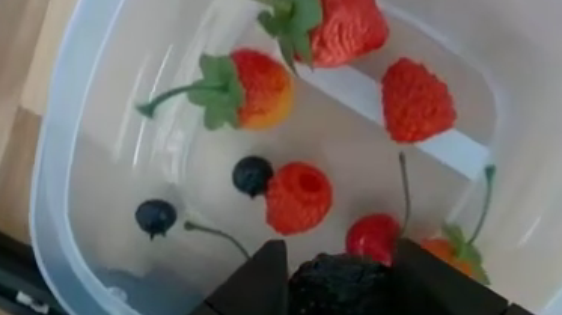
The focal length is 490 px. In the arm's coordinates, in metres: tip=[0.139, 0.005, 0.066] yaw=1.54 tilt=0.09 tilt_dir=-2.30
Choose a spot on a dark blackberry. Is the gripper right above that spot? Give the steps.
Dark blackberry: at (338, 309)
Going straight down, the gripper lands at: (322, 171)
Error right in the picture ≈ 0.002 m
Error up in the picture ≈ 0.002 m
Picture right, in the arm's axes = (cos(yaw), sin(yaw)) = (cos(1.54), sin(1.54)) = (0.031, 1.000)
Picture up, in the arm's axes = (-sin(yaw), cos(yaw)) = (-1.000, 0.031)
Move = error right × picture right + error up × picture up = 0.002 × (0.031, 1.000) + 0.002 × (-1.000, 0.031) = (-0.002, 0.002) m
Target = tip + move = (0.139, 0.005) + (-0.002, 0.002) = (0.137, 0.007) m
Length of the move = √((-0.002)² + 0.002²) = 0.003 m
Lined up (within 0.02 m)? 0.003 < 0.02, so yes
